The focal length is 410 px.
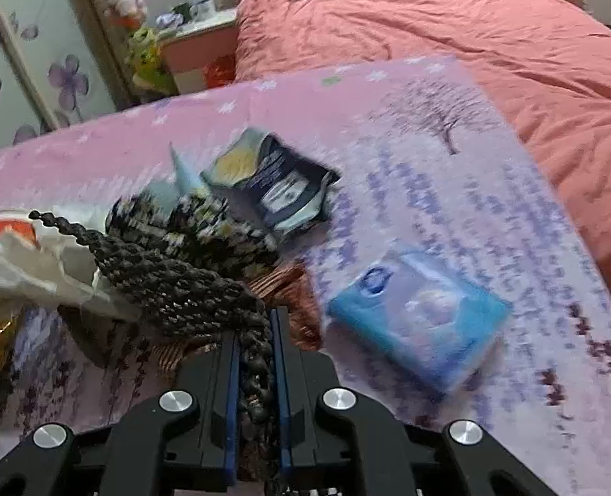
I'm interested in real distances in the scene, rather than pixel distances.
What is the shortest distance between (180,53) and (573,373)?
210.4cm

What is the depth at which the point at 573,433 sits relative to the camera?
5.55 inches

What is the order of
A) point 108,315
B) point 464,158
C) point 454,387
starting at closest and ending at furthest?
point 454,387
point 108,315
point 464,158

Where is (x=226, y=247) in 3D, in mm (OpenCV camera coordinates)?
(-36, 0, 188)

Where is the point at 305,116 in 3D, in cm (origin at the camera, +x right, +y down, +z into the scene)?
(0.2, -11.8, 35.7)

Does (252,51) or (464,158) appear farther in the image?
(252,51)

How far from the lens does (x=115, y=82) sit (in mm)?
2118

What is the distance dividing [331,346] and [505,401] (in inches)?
3.50

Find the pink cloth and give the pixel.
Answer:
(491, 160)

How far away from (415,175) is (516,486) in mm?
240

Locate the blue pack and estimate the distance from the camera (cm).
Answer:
(418, 313), 17.7 cm

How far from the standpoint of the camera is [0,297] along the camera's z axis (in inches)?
6.77

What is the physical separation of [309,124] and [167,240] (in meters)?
0.21

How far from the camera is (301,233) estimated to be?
0.25 meters

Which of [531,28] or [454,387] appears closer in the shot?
[454,387]

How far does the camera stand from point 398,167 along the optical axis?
0.931ft

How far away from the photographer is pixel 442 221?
0.793 ft

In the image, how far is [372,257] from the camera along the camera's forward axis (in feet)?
0.76

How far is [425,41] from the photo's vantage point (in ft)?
3.65
